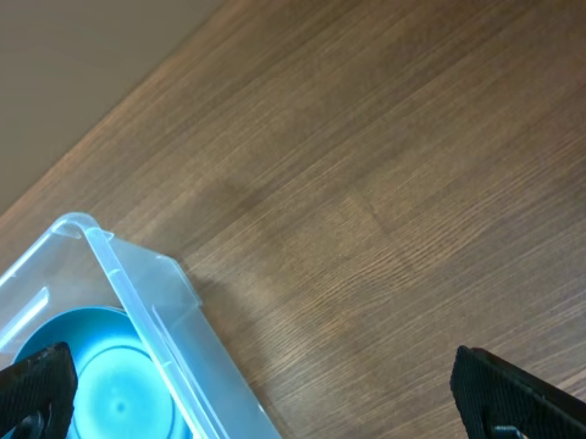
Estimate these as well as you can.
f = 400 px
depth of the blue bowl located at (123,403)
14.9 inches

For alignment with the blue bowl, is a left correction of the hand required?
yes

